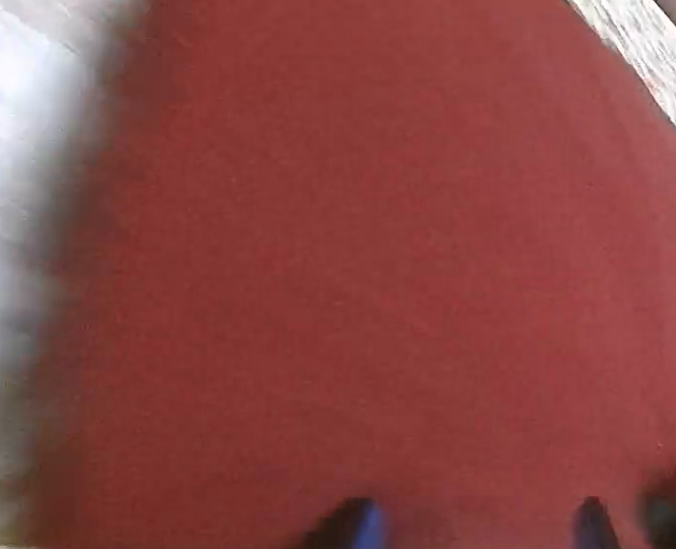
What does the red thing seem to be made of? It seems to be made of woven fabric.
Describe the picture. A close view of a plain red surface fills most of the frame, with pale areas at the upper corners and left side and dark, blurry gripper tips at the bottom edge.
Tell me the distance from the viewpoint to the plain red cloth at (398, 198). about 17.3 centimetres
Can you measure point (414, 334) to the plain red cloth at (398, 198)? about 4.0 centimetres
